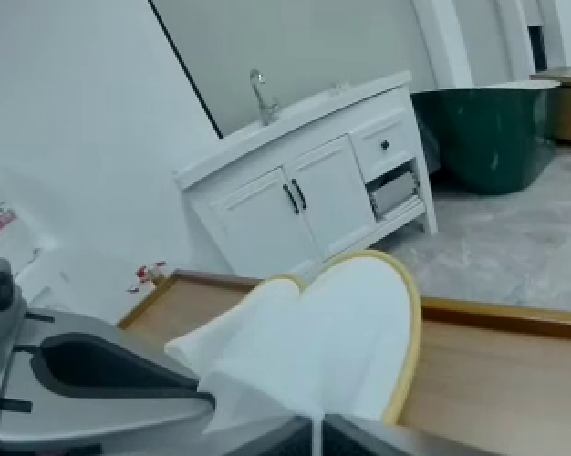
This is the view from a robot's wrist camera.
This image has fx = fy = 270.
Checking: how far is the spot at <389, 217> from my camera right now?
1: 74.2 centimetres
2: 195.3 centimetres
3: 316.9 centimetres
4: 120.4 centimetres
4
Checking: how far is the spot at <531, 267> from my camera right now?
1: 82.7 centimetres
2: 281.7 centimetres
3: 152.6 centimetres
1
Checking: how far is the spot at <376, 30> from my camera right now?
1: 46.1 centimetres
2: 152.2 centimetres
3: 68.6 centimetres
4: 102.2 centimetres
2
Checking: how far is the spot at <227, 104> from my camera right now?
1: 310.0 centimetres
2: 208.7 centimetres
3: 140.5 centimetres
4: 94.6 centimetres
3
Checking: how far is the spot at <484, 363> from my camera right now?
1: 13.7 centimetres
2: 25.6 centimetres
1
